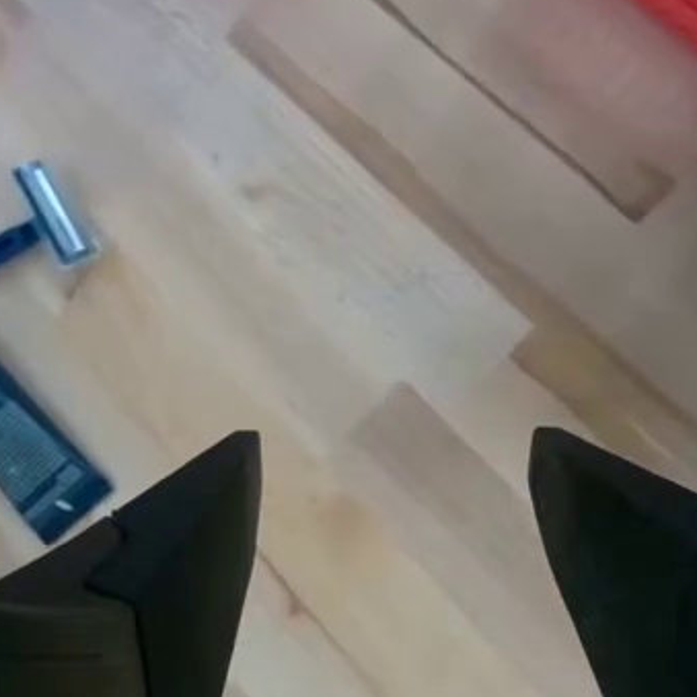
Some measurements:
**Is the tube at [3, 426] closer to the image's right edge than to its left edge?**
No

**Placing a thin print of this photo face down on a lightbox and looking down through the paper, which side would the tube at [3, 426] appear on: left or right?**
Right

